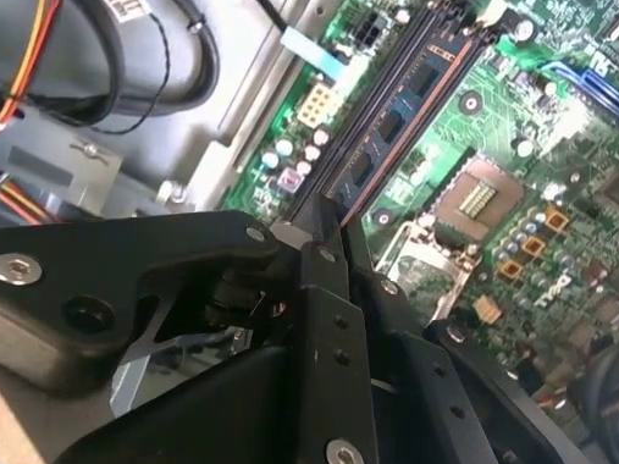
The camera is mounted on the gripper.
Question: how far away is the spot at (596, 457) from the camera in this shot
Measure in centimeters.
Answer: That's 26.0 cm.

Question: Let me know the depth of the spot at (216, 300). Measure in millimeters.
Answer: Maybe 106 mm.

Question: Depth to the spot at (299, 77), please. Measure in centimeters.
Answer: That's 23.3 cm.

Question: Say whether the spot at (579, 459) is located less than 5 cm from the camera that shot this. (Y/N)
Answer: N

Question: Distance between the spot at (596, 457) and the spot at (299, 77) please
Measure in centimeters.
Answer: About 25.8 cm.

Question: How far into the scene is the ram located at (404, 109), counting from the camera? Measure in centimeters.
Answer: Its depth is about 23.5 cm.

